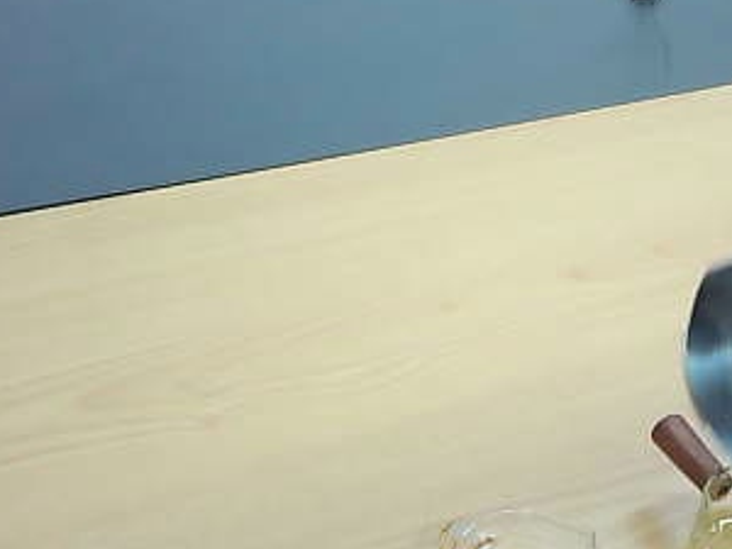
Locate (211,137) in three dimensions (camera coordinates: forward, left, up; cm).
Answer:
(205.6, 27.7, 24.7)

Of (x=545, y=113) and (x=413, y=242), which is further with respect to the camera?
(x=545, y=113)

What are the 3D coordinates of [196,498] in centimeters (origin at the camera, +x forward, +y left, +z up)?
(54.2, 8.0, -10.7)

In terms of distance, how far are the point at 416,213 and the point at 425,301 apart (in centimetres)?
10.0

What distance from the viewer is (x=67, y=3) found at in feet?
5.927

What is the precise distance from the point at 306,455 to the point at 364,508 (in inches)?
1.81

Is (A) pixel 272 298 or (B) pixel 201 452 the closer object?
(B) pixel 201 452

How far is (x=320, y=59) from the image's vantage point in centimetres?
206.7

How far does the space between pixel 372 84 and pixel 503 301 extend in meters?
1.519

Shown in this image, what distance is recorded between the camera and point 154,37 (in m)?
1.900

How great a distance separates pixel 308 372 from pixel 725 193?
1.193 ft

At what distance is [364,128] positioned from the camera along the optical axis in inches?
86.41

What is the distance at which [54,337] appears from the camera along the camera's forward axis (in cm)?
63.9

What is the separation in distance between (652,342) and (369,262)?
0.185 metres

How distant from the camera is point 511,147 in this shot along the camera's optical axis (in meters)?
0.842

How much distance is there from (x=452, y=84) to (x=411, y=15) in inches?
7.40

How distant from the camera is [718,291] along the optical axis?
305 millimetres

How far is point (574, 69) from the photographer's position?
93.02 inches

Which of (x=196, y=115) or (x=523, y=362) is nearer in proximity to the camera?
(x=523, y=362)

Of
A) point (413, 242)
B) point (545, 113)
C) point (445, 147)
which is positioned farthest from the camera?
point (545, 113)

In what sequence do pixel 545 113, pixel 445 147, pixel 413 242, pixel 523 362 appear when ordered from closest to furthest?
1. pixel 523 362
2. pixel 413 242
3. pixel 445 147
4. pixel 545 113

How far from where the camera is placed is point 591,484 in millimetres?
554

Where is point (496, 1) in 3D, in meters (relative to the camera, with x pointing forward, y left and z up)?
(2.178, -0.258, 0.541)
